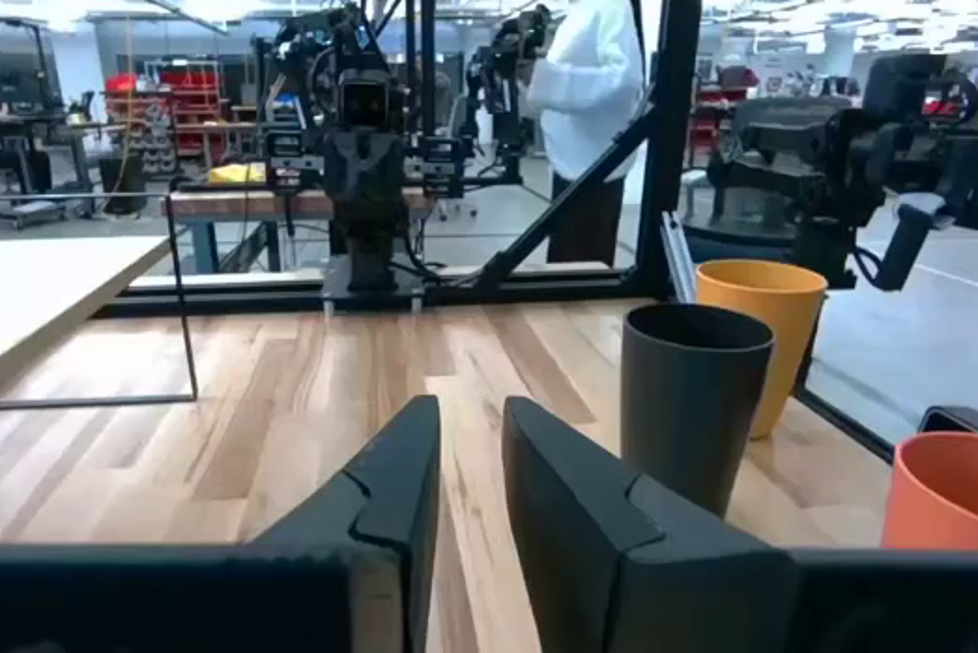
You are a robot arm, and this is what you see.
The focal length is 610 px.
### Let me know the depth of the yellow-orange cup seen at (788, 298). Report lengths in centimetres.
The yellow-orange cup seen at (788, 298) is at a depth of 41.1 cm.

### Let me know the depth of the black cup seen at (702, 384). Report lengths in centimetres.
The black cup seen at (702, 384) is at a depth of 30.6 cm.

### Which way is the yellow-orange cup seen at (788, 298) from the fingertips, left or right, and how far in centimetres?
The arm's lateral step to align the jaws with the yellow-orange cup seen at (788, 298) is 23.7 cm right.

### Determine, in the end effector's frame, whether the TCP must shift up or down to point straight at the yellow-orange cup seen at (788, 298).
In the tool frame, pointing straight at the yellow-orange cup seen at (788, 298) requires the gripper to move down.

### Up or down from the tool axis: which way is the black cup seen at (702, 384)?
To aim directly at the black cup seen at (702, 384), the end effector must shift, in its own frame, down.

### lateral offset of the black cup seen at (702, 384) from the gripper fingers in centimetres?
The lateral shift required before the jaws line up with the black cup seen at (702, 384) is 13.0 cm right.

